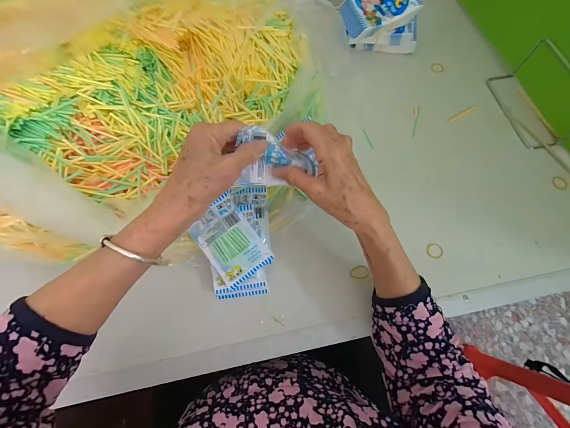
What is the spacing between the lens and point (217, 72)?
441 millimetres

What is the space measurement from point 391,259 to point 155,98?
42.5cm

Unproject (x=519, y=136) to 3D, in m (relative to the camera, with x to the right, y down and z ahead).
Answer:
(0.374, -0.123, 0.439)

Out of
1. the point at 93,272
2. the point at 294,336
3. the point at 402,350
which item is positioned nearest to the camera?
the point at 93,272

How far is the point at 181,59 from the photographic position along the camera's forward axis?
45.9 centimetres

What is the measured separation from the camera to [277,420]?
292 millimetres

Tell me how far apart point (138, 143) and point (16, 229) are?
7.22 inches

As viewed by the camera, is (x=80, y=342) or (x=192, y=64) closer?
(x=80, y=342)

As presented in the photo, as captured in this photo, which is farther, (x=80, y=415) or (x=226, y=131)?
(x=80, y=415)

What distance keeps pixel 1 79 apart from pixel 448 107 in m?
0.671

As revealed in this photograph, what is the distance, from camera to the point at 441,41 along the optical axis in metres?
0.513

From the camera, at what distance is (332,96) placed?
45.1 cm

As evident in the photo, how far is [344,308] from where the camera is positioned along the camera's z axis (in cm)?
35.5

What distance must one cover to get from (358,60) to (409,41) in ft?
0.304

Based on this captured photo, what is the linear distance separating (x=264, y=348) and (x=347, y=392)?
0.427 feet

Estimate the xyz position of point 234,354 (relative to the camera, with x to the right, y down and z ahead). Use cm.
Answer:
(-6.1, 17.2, 33.7)

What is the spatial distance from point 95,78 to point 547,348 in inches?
49.49

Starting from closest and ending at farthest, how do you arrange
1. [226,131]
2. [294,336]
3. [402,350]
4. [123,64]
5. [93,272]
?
[93,272], [226,131], [402,350], [294,336], [123,64]

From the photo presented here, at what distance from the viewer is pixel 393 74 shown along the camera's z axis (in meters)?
0.484

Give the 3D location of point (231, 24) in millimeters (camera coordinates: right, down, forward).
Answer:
(-87, -308, 448)

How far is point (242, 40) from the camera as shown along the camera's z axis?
44.8cm

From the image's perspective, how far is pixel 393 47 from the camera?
0.485 m

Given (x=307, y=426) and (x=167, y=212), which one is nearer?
(x=167, y=212)
